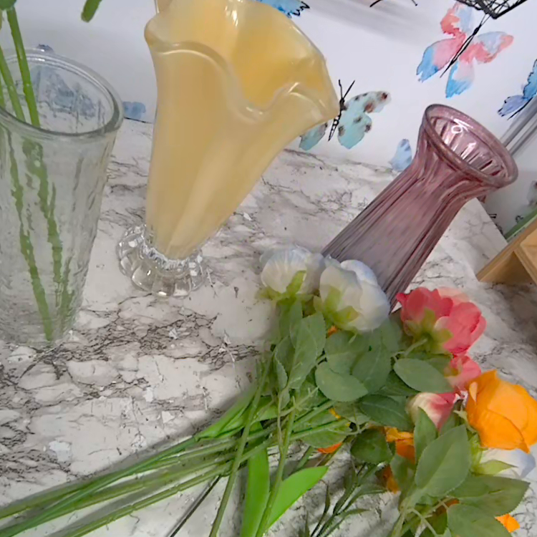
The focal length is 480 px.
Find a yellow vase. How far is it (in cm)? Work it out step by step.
Pixel: (223, 115)
Edges: (156, 119), (333, 117)
Apparent span = sqrt((333 - 156)**2 + (119 - 117)**2) = 177 px
Real span ~ 12.2 cm
Distance from the camera = focal length * real span / apparent span = 480 * 12.2 / 177 = 33.1 cm
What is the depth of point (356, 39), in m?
0.650
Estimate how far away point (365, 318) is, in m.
0.447
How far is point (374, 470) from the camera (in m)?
0.423
